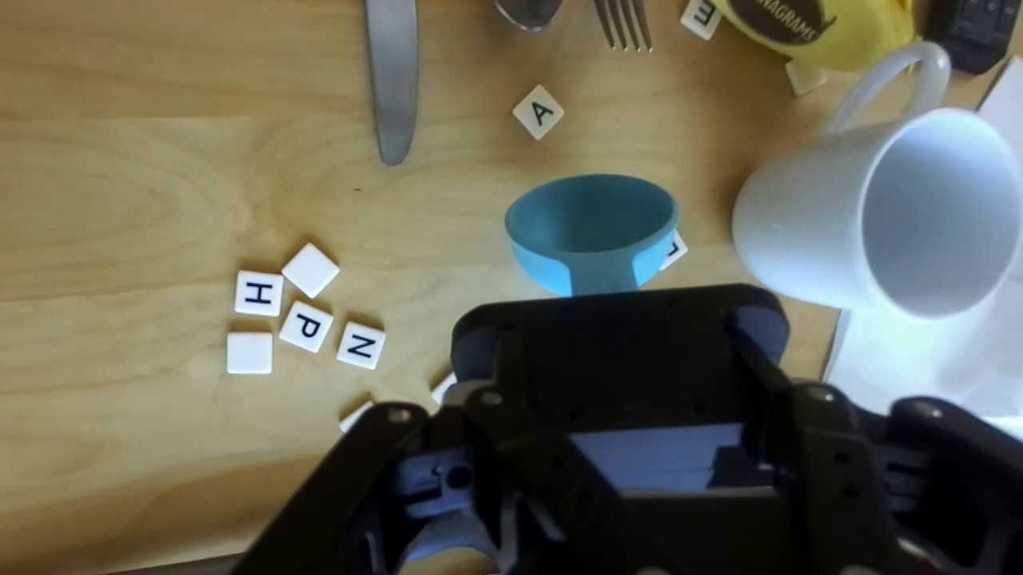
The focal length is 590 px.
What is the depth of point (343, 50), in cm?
26.3
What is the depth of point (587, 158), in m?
0.292
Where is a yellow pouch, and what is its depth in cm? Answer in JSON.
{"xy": [836, 34], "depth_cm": 28.0}
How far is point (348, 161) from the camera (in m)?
0.268
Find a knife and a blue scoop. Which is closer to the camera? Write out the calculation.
Knife: at (392, 29), depth ≈ 26.4 cm
Blue scoop: at (591, 226), depth ≈ 21.7 cm
Compare the depths: 21.7 < 26.4
Answer: blue scoop
